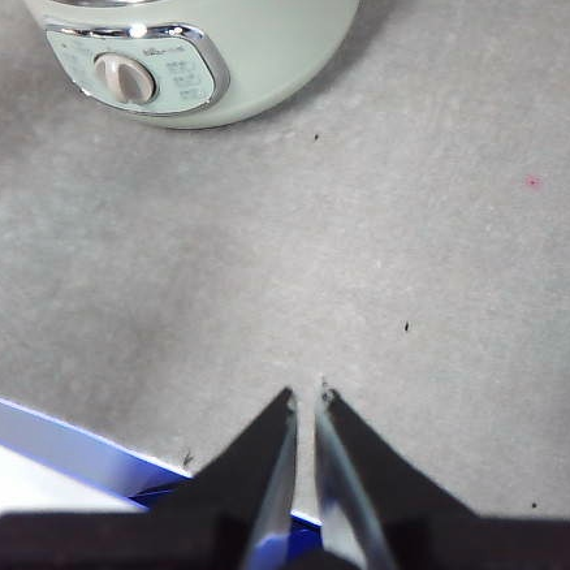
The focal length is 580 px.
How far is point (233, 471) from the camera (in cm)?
8.9
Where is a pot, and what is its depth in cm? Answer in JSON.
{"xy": [276, 42], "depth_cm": 38.6}
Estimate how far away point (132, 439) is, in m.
0.382
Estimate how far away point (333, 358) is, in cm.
37.9
